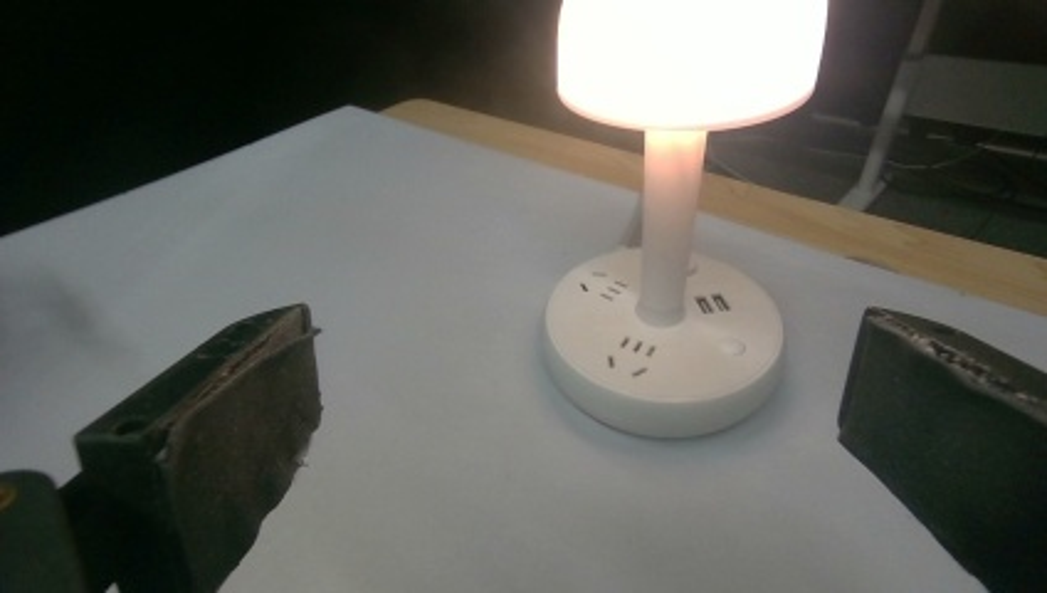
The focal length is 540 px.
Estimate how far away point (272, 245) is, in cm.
39.9
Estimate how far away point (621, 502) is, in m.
0.22
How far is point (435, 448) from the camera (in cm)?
24.9
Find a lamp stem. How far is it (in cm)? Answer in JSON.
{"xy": [675, 147], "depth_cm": 20.1}
